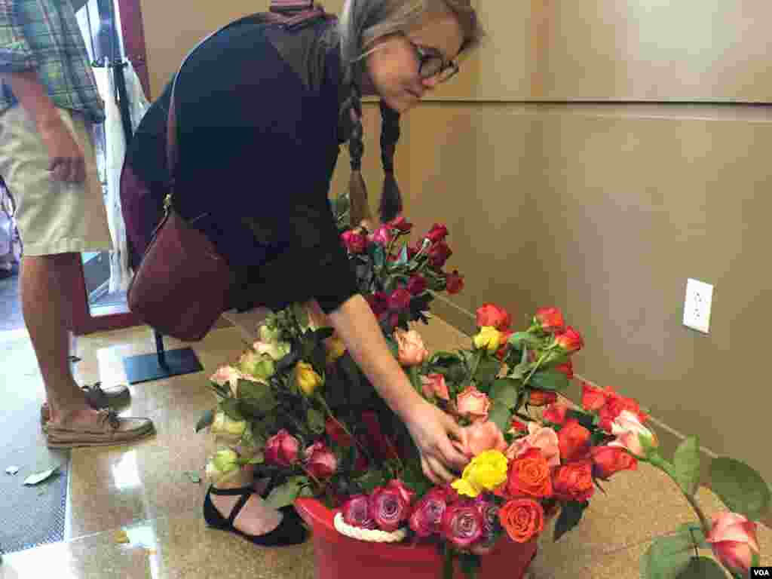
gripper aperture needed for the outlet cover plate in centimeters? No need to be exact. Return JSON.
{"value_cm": 6}

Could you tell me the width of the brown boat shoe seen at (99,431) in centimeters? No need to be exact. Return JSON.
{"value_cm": 9}

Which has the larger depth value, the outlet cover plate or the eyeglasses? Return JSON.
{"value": "outlet cover plate"}

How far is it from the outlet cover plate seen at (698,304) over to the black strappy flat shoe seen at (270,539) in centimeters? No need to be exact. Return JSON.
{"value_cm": 109}

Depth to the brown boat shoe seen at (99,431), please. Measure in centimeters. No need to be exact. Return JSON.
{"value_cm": 246}

